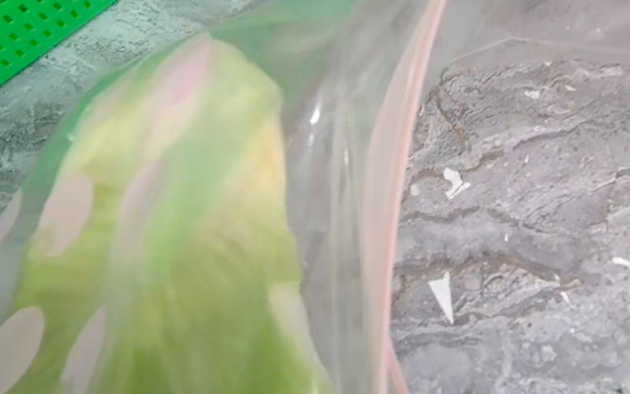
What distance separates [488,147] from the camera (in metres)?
0.247

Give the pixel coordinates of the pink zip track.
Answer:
(400,130)

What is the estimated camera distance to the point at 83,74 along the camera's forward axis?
0.921 feet

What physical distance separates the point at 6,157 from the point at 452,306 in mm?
212

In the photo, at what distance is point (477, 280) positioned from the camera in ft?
0.761

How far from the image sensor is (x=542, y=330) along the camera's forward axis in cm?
22.3

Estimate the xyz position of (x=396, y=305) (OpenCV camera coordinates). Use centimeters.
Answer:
(3.6, 4.3, 23.4)

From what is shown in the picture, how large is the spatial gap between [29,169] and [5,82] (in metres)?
0.047

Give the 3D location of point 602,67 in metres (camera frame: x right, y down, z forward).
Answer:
(0.144, -0.060, 0.251)

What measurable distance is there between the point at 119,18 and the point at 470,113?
183mm

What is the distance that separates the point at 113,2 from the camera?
0.282 metres

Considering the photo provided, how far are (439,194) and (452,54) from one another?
0.224 ft

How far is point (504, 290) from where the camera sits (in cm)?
22.9

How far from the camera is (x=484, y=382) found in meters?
0.221

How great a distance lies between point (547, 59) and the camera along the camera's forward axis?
0.839 ft
